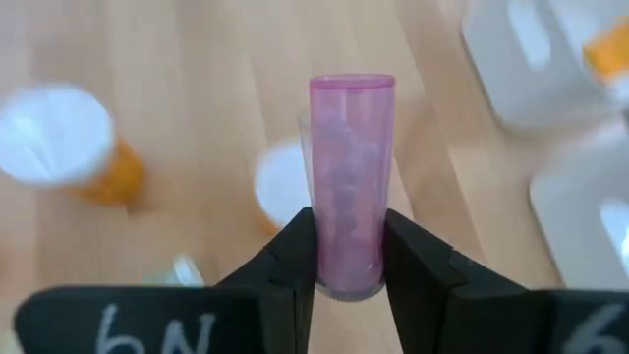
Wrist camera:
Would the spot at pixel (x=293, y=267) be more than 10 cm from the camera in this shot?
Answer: nope
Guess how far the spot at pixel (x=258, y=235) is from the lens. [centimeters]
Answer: 20.7
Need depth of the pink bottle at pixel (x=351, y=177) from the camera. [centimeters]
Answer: 8.7
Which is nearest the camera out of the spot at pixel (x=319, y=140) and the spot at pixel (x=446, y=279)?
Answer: spot at pixel (x=446, y=279)
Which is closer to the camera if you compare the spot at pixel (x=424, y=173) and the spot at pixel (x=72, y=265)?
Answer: spot at pixel (x=72, y=265)
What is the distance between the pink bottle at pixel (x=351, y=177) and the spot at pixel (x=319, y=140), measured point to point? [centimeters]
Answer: 1.4
